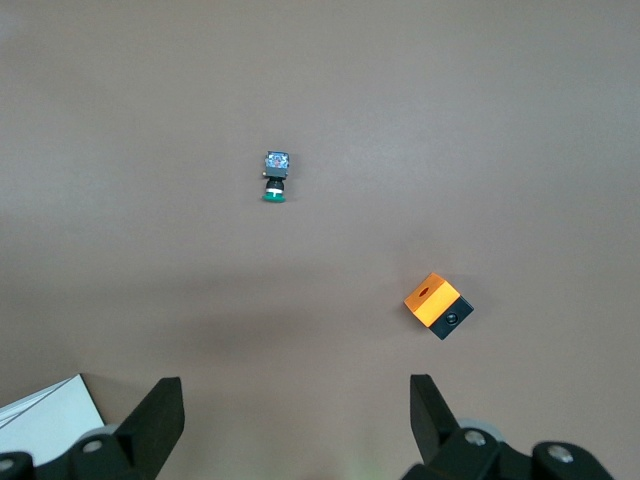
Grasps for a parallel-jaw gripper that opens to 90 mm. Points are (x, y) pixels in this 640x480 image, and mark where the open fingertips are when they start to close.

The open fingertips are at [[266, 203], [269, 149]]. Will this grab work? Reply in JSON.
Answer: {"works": true}

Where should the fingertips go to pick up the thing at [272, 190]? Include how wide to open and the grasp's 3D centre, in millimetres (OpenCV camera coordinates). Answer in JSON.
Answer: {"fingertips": [[259, 175], [293, 178]], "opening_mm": 56, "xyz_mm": [-76, -107, 643]}

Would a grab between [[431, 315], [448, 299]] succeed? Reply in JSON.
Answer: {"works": false, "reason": "too_narrow"}

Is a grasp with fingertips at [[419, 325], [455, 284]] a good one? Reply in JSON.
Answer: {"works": true}

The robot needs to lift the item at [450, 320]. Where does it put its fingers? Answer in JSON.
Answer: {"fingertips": [[412, 317], [463, 294]]}

